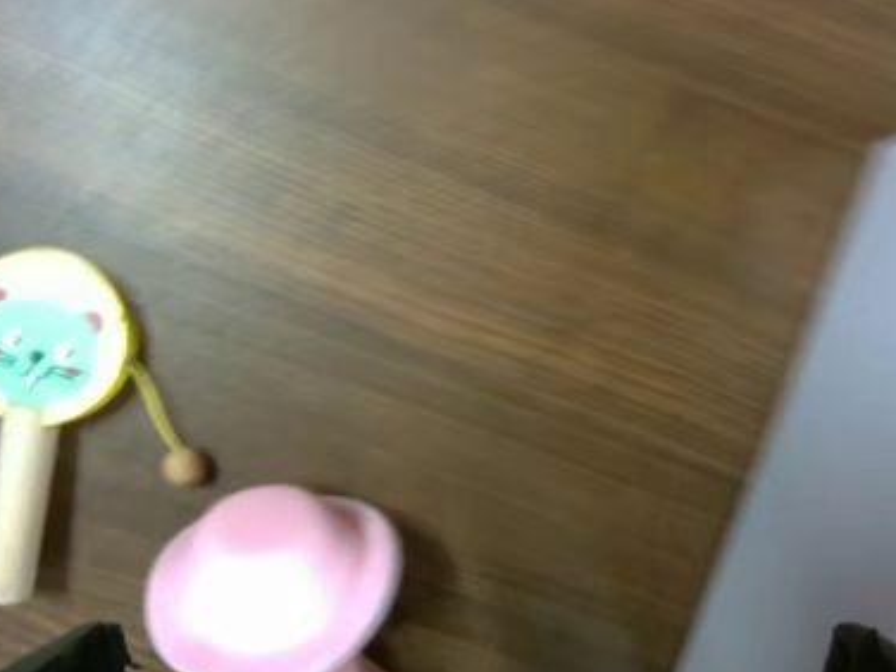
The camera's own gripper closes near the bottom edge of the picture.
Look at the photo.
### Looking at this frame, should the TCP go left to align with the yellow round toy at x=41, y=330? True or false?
True

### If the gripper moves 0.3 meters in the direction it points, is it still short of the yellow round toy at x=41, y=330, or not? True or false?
False

